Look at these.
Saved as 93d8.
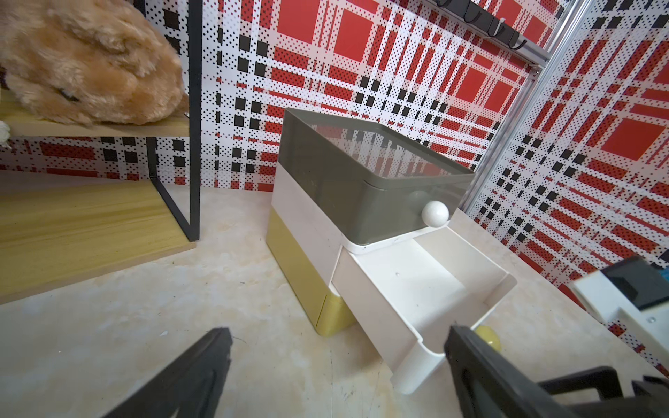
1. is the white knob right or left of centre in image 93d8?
right
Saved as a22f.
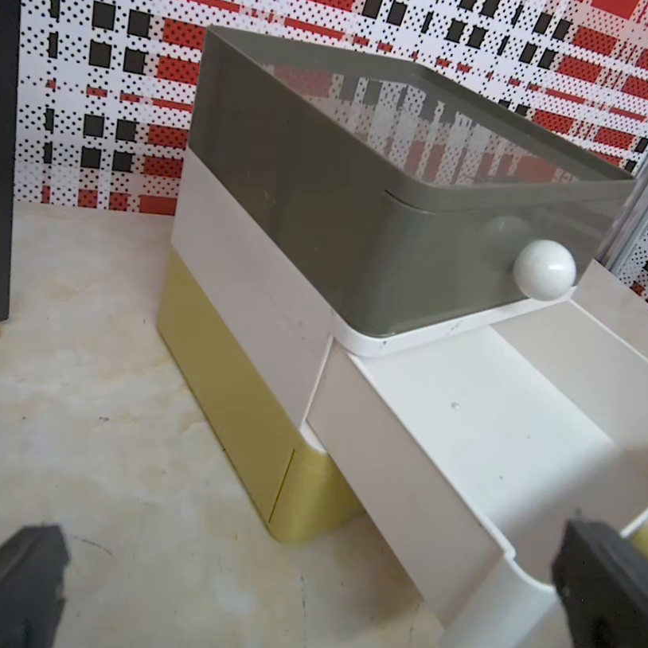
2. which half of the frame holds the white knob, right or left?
right
